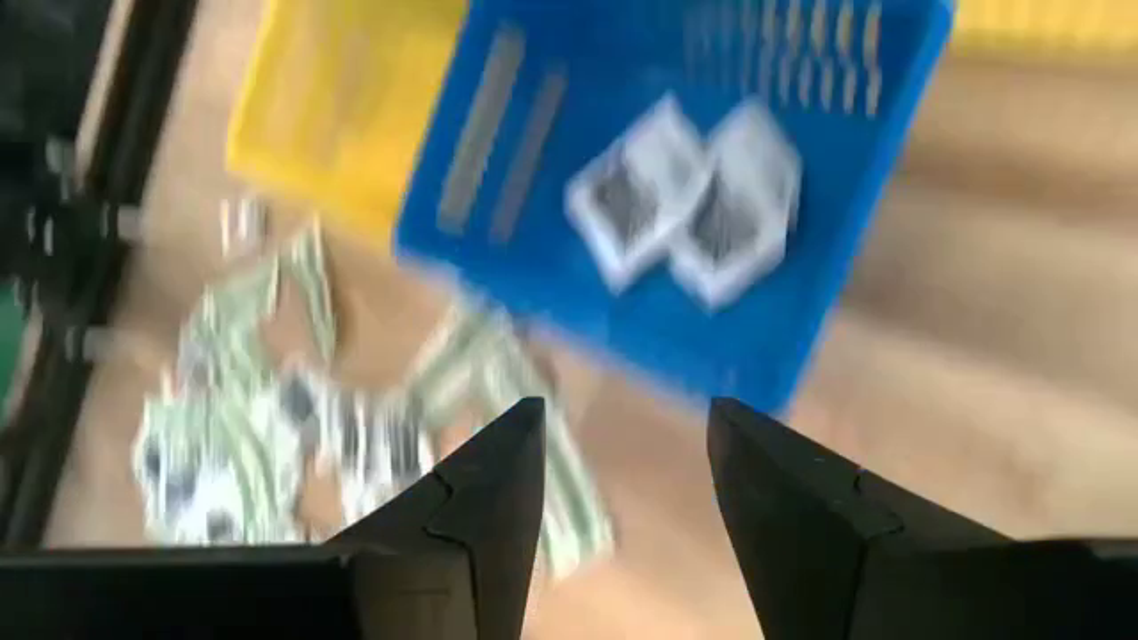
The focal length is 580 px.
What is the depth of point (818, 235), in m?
0.186
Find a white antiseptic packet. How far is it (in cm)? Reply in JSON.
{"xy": [633, 194], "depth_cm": 21.9}
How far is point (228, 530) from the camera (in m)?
0.350
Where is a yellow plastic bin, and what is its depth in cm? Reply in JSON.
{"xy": [329, 121], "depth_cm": 32.1}
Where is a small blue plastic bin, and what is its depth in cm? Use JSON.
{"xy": [637, 50], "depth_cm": 21.1}
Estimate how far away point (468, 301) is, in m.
0.268
